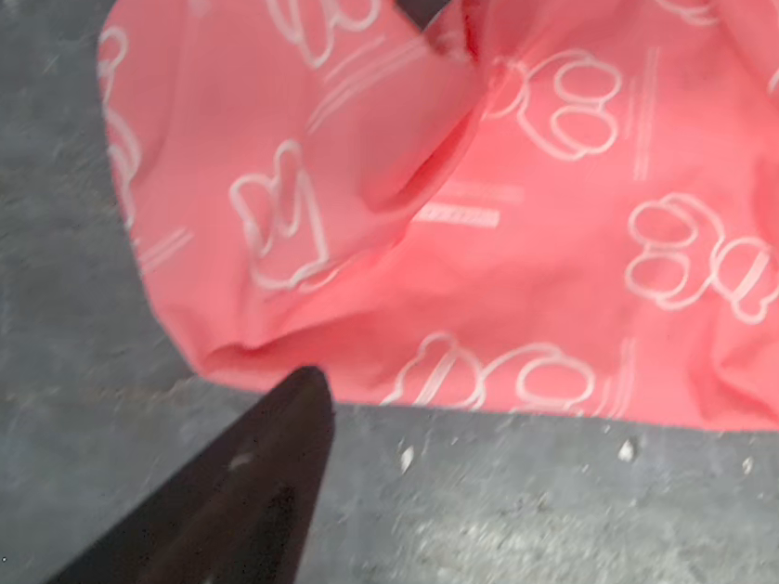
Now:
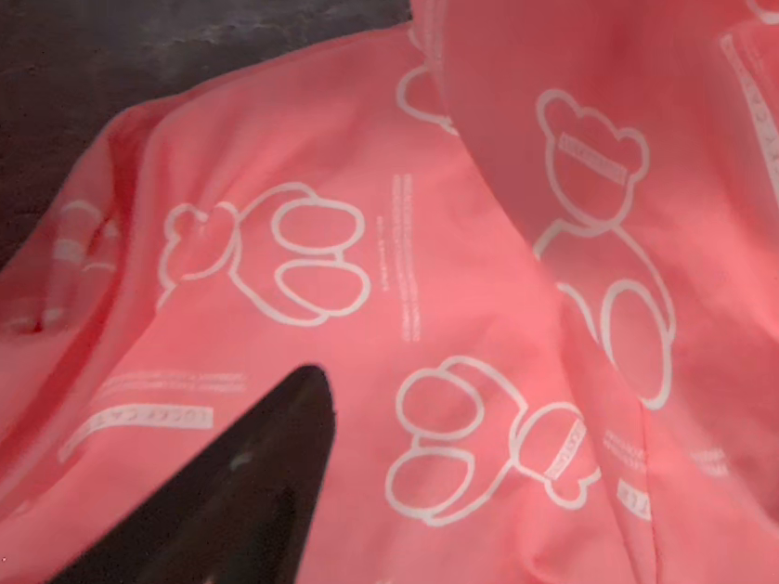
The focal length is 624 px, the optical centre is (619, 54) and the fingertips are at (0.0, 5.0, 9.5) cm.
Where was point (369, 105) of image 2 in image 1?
out of view
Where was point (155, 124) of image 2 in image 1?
[487, 0]
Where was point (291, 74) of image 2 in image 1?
out of view
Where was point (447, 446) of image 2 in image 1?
[672, 252]
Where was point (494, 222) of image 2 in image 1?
[716, 88]
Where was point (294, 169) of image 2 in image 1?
[575, 40]
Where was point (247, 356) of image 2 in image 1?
[526, 176]
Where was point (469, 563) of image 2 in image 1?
[684, 343]
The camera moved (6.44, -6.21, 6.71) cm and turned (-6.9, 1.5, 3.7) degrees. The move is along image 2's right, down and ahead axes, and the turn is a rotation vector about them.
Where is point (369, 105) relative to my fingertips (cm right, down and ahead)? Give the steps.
Match in image 1: out of view, so can't triangulate
Estimated depth ≈ 16.8 cm
Right of the camera = (x - centre x) × depth / focal length = (369 - 619) × 16.8 / 624 = -6.7 cm
Down from the camera = (y - centre y) × depth / focal length = (105 - 54) × 16.8 / 624 = 1.4 cm
Offset = (right, down, depth) - fingertips = (-6.7, 1.4, 16.8) - (0.0, 5.0, 9.5) = (-6.7, -3.6, 7.3) cm
Is that point where the fingertips would close? no
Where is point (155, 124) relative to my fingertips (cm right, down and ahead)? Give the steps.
Match in image 1: (487, 0)
Lens distortion: small
Corrected for the turn = (487, 0) rotated by (6.9, -1.5, -3.7) degrees = (462, -68)
Disparity in x = 462 - 155 = 307 px
Pixels from centre = 462 - 619 = -157 px
Depth = (focal length × move right - pixels from centre × move ahead) / disparity = (624 × 6.44 - (-157) × 6.71) / 307 = (4018.56 - (-1053.47)) / 307 = 5072.03 / 307 = 16.5 cm
Right of the camera = (x - centre x) × depth / focal length = (155 - 619) × 16.5 / 624 = -12.3 cm
Down from the camera = (y - centre y) × depth / focal length = (124 - 54) × 16.5 / 624 = 1.9 cm
Offset = (right, down, depth) - fingertips = (-12.3, 1.9, 16.5) - (0.0, 5.0, 9.5) = (-12.3, -3.1, 7.0) cm
Is that point where the fingertips would close? no
